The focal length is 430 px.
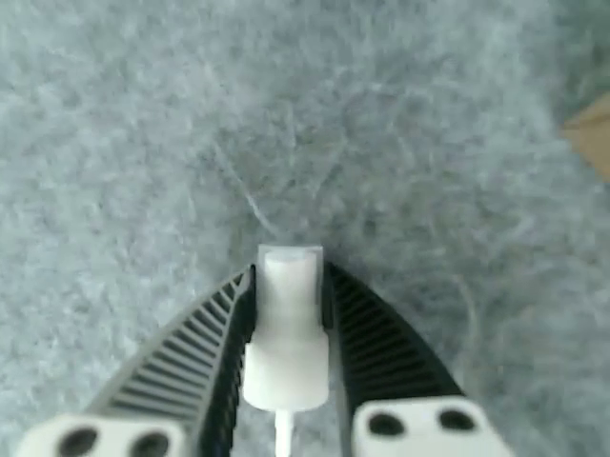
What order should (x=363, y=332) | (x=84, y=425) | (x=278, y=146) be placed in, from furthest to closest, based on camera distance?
(x=278, y=146) → (x=363, y=332) → (x=84, y=425)

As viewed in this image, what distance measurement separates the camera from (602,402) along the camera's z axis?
111 millimetres

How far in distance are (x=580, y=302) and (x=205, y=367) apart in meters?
0.095

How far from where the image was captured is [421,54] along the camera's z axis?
0.114m

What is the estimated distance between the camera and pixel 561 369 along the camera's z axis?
4.45 inches

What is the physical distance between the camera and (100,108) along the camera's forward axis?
0.141 meters

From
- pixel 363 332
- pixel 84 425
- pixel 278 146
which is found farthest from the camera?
pixel 278 146

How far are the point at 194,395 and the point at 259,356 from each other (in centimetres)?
3.6

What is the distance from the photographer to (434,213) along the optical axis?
4.62 inches

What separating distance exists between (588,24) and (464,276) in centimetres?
6.9

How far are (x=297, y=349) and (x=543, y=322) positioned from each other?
65 millimetres

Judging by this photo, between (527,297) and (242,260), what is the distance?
0.080 meters

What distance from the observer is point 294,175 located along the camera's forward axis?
12.7cm

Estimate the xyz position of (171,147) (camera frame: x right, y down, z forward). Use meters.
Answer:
(-0.042, -0.027, 0.136)

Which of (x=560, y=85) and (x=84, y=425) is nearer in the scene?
(x=84, y=425)

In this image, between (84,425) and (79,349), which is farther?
(79,349)

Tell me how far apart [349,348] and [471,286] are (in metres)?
0.043

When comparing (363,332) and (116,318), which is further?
(116,318)

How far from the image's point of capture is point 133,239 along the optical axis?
0.139m

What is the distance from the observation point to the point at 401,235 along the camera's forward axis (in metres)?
0.119

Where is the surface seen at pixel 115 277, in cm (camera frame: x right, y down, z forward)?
(-6.1, 1.5, 14.0)

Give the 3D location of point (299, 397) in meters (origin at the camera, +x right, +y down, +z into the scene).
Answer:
(-0.001, 0.045, 0.118)

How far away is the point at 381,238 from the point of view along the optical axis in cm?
12.1
